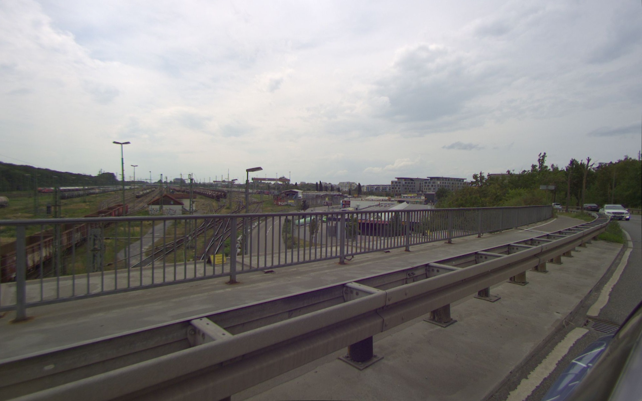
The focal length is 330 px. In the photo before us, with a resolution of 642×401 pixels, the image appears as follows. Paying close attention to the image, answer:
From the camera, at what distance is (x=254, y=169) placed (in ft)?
55.0

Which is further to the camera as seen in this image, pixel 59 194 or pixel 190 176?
pixel 190 176

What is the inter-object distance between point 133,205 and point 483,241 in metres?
61.7

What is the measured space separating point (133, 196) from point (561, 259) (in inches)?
2521

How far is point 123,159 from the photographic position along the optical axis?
24.6 m

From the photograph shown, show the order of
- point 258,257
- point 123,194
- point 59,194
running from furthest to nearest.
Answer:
point 258,257 → point 59,194 → point 123,194

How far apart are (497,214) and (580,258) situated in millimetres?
4895

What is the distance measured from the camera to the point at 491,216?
1203 centimetres

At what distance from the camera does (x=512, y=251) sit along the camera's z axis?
5595 mm

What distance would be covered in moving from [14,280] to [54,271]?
5.31m

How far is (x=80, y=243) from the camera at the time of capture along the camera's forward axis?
11.9 ft

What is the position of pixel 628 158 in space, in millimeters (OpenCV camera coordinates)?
(68100, -8122, 72526)

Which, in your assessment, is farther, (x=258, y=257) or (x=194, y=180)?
(x=194, y=180)

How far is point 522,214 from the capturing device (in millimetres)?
15077

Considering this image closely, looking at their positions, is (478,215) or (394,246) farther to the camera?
(478,215)

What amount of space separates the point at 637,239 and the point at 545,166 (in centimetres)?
5536

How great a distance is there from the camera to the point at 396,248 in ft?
27.1

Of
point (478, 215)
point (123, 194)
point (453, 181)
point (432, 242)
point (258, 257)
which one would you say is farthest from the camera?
point (258, 257)

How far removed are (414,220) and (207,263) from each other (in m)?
37.8

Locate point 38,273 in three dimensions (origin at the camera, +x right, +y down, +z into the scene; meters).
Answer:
(-30.25, 8.07, 36.04)

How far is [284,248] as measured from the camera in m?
52.3

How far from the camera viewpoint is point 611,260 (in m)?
7.81

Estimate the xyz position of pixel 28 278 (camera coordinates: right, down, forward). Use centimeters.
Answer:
(-2962, 813, 3408)
